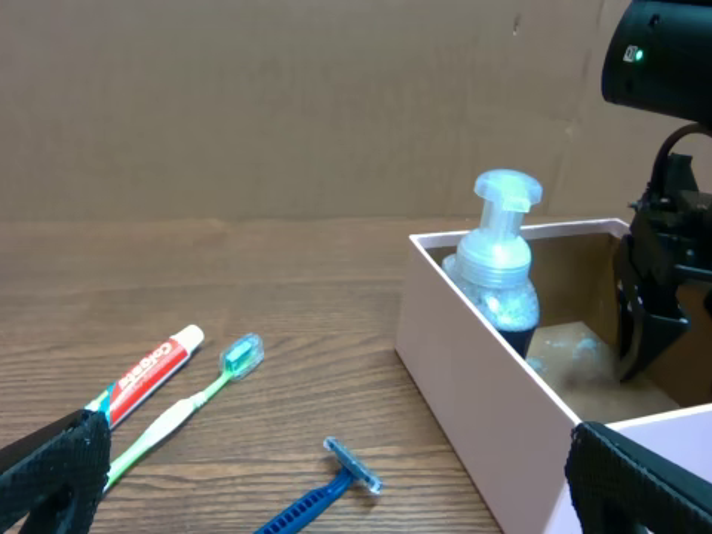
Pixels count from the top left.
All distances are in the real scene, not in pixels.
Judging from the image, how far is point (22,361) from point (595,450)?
Approx. 0.398 m
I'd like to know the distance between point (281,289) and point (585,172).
Approx. 0.442 m
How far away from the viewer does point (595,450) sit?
Approx. 0.088 m
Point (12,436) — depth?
Approx. 0.292 m
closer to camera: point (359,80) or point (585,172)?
Point (359,80)
